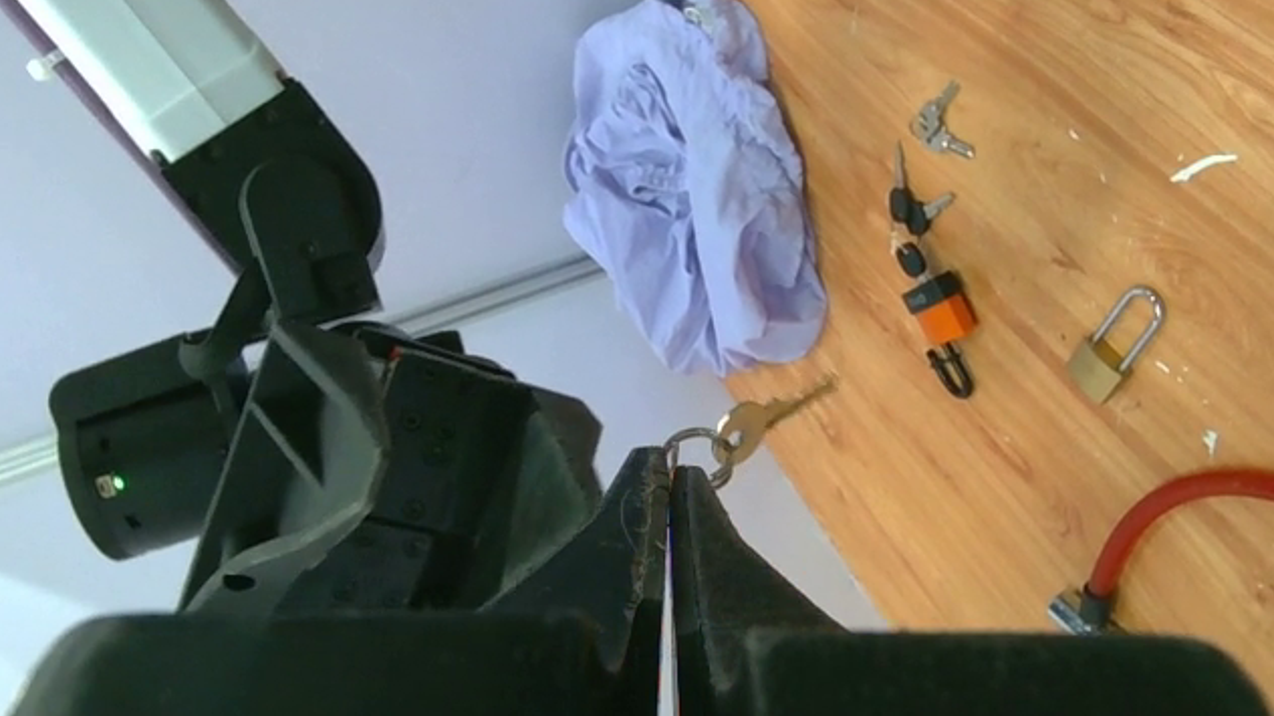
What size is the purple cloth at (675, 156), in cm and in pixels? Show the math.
Real size ≈ 36.6 cm
Edges: (643, 1), (720, 374)
Size in pixels = √((720 - 643)² + (374 - 1)²) = 381 px
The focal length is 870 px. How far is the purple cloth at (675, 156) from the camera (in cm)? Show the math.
Depth = focal length · real size / size in pixels = 870 · 36.6 / 381 = 83.6 cm
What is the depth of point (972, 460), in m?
0.62
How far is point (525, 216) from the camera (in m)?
1.06
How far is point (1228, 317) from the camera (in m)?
0.39
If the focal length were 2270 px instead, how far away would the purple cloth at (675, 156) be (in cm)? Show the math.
Depth = focal length · real size / size in pixels = 2270 · 36.6 / 381 = 218.1 cm
